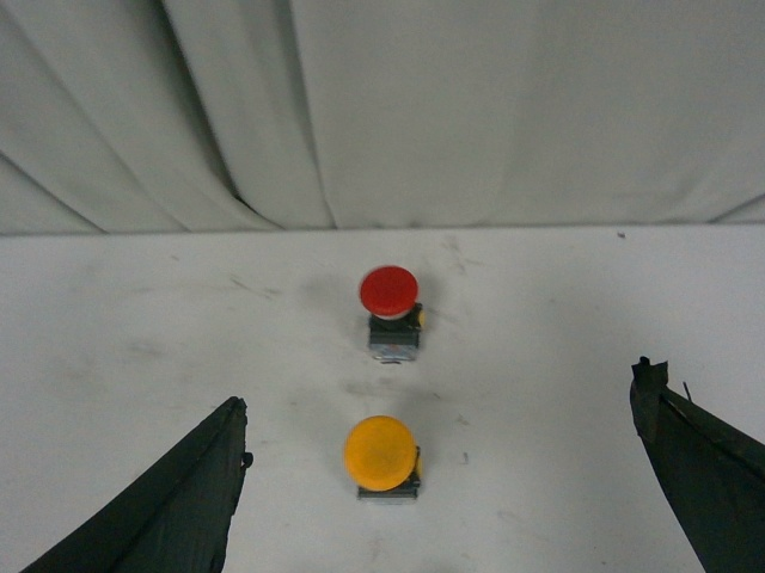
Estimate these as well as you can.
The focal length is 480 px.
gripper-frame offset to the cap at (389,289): 0.005 m left, 0.082 m down, 0.191 m forward
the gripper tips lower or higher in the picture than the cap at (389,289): lower
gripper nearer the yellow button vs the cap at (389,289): the yellow button
